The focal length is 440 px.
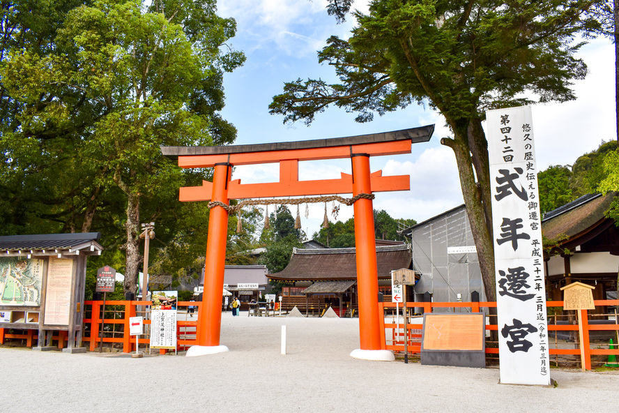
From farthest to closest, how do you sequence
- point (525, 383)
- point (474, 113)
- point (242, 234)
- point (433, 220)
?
point (242, 234), point (433, 220), point (474, 113), point (525, 383)

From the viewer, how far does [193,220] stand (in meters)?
14.9

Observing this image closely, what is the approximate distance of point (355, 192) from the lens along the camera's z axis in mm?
8992

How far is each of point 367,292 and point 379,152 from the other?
9.33 feet

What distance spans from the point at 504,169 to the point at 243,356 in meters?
5.85

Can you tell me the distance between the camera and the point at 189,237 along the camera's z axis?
16.6m

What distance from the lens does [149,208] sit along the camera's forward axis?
53.0 feet

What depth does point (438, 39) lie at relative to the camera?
8.07 m

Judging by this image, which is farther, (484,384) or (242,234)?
(242,234)

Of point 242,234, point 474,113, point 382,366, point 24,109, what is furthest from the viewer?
point 242,234

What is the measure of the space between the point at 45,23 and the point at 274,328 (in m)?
13.1

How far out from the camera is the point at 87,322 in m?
10.2

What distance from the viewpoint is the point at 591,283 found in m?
12.5

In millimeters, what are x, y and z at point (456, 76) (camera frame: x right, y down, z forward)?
(3181, -2818, 9500)

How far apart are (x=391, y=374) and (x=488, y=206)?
430 cm

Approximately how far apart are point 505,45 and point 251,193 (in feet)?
19.1

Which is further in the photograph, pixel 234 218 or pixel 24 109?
pixel 234 218

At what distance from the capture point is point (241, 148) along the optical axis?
988cm

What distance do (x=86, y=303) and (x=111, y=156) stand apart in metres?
5.15

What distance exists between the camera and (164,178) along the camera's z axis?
43.5ft

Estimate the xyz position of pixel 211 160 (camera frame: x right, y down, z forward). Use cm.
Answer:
(-225, -106, 1005)

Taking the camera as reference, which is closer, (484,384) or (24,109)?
(484,384)

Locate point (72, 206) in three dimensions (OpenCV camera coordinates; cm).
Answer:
(-900, -1, 1667)
